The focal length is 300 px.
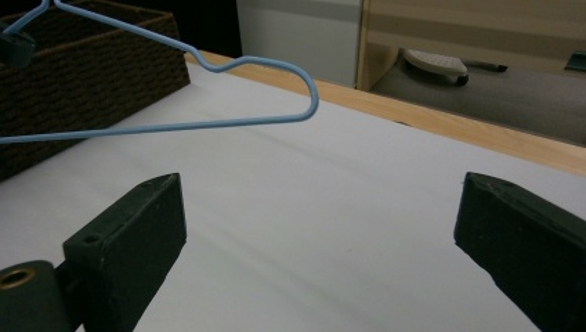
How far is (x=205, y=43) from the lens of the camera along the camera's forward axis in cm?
149.2

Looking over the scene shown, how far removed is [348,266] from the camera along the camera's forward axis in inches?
10.26

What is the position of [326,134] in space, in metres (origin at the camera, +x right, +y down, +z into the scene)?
(0.046, -0.042, 0.407)

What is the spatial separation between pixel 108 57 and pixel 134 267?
0.450 m

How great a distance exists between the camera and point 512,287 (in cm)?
7.6

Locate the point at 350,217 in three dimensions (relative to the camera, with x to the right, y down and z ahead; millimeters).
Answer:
(58, 52, 300)

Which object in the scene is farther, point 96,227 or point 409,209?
point 409,209

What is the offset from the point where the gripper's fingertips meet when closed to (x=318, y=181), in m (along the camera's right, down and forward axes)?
(0.021, 0.012, 0.228)

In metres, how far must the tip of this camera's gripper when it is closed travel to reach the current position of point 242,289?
0.176

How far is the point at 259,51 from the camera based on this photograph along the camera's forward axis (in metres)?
1.739

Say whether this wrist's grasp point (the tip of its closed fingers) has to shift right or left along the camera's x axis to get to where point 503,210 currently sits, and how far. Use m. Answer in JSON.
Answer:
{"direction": "right", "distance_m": 0.046}

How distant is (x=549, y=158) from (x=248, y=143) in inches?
14.94

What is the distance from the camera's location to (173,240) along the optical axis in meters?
0.085

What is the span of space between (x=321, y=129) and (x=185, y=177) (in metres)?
0.188

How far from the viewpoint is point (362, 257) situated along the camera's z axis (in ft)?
0.872

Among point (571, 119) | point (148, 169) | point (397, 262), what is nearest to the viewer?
point (397, 262)

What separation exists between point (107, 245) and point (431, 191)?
31.9 cm

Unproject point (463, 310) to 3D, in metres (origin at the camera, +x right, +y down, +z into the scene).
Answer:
(0.130, 0.110, 0.227)

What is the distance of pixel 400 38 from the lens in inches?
50.80

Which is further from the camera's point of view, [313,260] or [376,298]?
[313,260]

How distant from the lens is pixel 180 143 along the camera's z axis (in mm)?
412

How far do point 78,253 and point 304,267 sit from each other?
22.2cm

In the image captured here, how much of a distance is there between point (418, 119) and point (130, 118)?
0.443 metres

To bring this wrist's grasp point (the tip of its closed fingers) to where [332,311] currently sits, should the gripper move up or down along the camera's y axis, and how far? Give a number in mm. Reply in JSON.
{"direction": "down", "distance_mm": 107}

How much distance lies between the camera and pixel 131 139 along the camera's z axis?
1.398ft

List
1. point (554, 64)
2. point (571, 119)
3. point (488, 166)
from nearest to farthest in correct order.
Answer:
point (488, 166) < point (554, 64) < point (571, 119)

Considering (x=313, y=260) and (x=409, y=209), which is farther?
(x=409, y=209)
